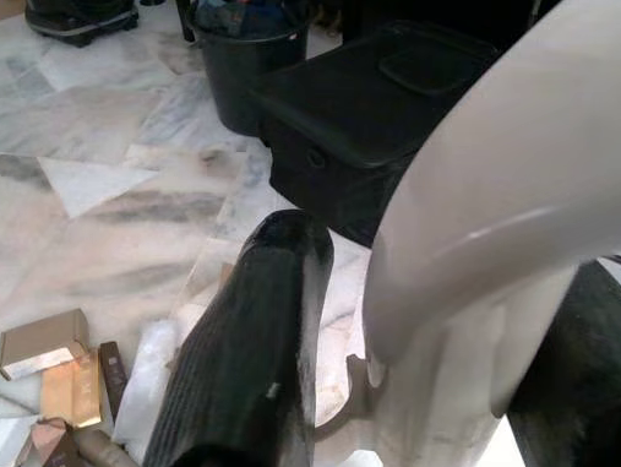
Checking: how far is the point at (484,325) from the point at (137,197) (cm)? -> 107.9 centimetres
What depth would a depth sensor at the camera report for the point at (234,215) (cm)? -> 103.9 centimetres
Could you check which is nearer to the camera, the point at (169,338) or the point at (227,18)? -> the point at (169,338)
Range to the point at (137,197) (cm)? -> 108.0 centimetres
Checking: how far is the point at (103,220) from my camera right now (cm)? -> 103.9 centimetres
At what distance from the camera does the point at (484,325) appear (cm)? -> 8.2 centimetres
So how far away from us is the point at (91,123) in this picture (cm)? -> 126.0 centimetres
